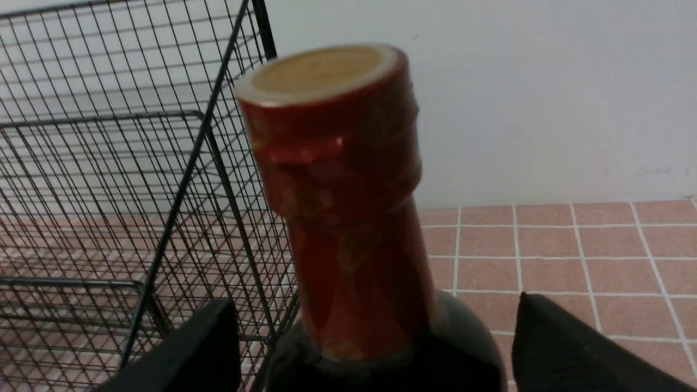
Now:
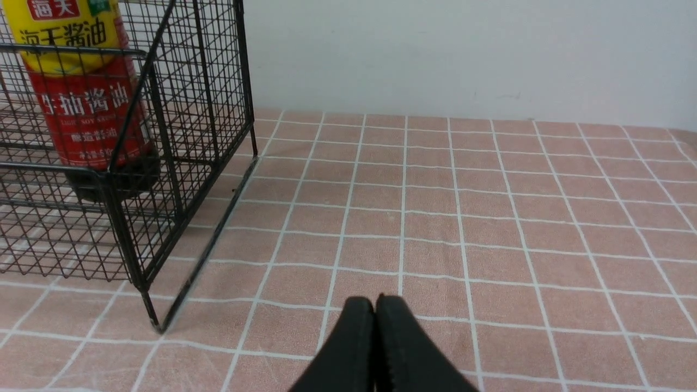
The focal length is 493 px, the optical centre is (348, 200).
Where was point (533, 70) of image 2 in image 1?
[688, 137]
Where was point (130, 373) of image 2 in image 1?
out of view
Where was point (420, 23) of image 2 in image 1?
[525, 94]
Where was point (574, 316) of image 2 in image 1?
out of view
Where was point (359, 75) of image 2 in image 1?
[448, 161]
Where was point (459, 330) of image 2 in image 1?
out of view
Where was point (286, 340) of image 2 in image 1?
out of view
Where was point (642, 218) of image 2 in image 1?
out of view
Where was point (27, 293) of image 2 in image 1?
out of view
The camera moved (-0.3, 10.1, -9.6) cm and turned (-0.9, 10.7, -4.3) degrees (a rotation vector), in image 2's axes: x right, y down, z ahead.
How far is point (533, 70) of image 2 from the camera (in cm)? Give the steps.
In image 1: (688, 137)
Lens distortion: small
With the camera's turn undone = (688, 137) rotated by (0.9, -10.7, 4.3) degrees = (570, 156)
Shift in y = 156 - 70 = 86 px
Pixels from centre = 156 - 200 = -44 px
Depth = (focal length × move down - pixels from centre × move ahead) / shift = (493 × 10.1 - (-44) × (-9.6)) / 86 = (4979.3 - 422.4) / 86 = 4556.9 / 86 = 53.0 cm
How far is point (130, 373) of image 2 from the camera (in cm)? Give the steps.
In image 1: out of view, so can't triangulate
Depth ≈ 27.1 cm
